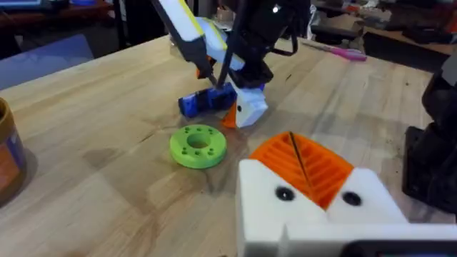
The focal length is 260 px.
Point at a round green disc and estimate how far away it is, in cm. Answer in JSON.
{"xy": [197, 141], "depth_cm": 42.8}
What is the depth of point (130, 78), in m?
0.58
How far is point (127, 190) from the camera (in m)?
0.34
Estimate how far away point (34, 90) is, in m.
0.51
